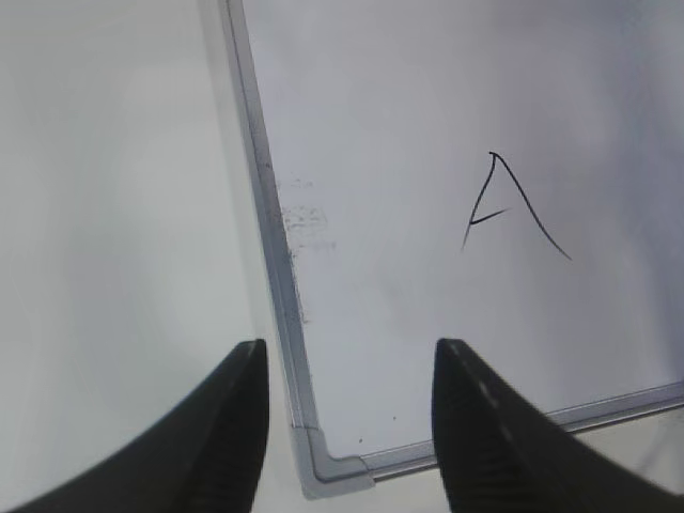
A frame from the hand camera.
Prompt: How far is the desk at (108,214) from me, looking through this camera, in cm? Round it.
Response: roughly 36 centimetres

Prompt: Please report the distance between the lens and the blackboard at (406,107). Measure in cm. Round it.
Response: roughly 39 centimetres

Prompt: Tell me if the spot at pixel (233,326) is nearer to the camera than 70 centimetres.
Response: yes

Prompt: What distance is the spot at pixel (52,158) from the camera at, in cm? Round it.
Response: roughly 36 centimetres

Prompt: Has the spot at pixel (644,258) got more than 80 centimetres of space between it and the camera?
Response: no

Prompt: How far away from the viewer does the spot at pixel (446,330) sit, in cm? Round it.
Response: roughly 37 centimetres

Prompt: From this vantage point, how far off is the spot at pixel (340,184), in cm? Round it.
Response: roughly 38 centimetres

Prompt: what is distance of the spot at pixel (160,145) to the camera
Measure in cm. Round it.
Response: roughly 37 centimetres

